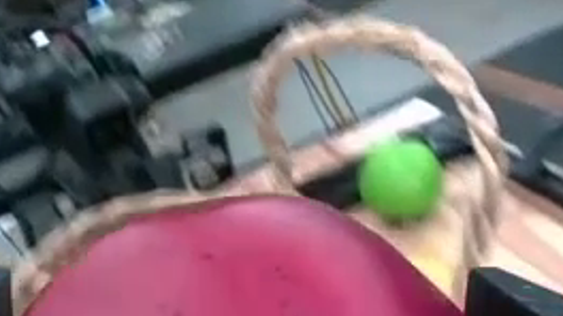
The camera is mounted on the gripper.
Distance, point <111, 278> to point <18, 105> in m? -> My estimate is 0.506 m.
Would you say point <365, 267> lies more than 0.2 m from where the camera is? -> no
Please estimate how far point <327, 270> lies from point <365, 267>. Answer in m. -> That's roughly 0.005 m.
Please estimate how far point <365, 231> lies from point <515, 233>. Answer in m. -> Roughly 0.582 m.
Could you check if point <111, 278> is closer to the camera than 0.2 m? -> yes
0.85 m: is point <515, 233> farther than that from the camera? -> no
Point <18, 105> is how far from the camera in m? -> It's about 0.548 m away.
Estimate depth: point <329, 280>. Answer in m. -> Point <329, 280> sits about 0.084 m away.
